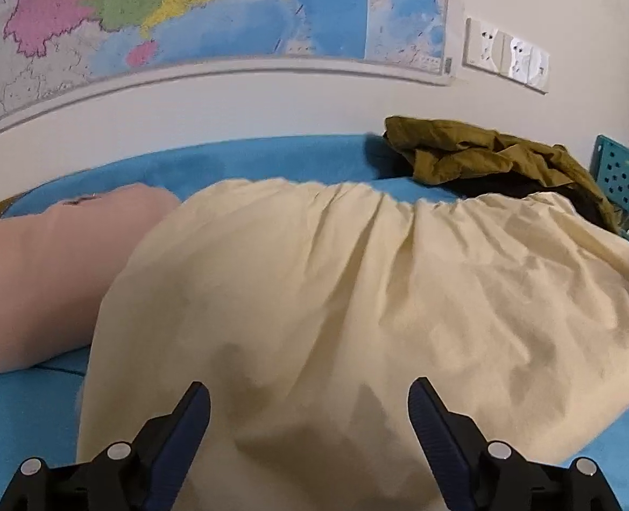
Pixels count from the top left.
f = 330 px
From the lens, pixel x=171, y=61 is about 30.1 cm away.
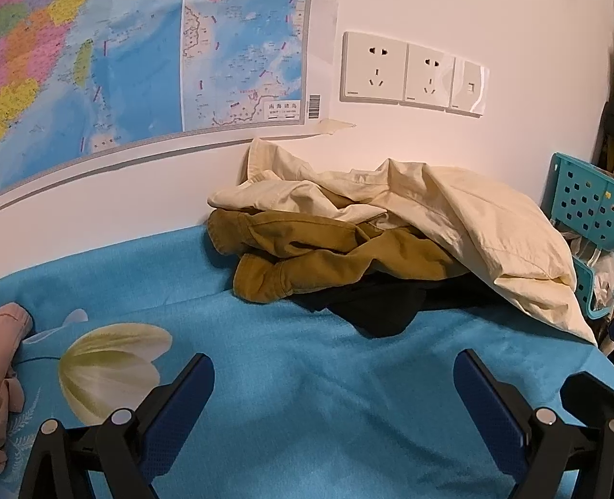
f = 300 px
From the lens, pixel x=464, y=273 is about 26.9 cm away.
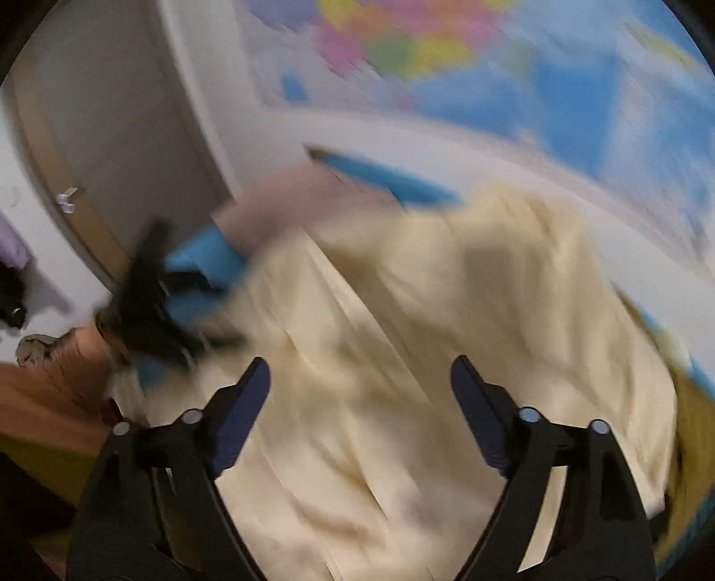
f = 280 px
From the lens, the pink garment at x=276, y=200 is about 48.6 cm away.
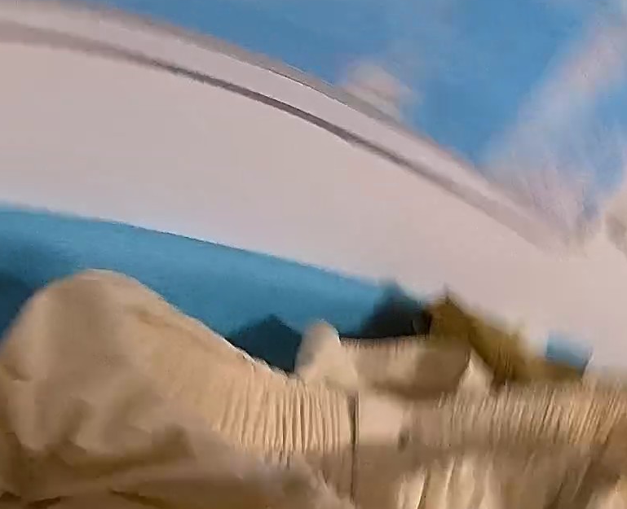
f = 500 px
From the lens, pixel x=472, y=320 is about 31.9 cm away.
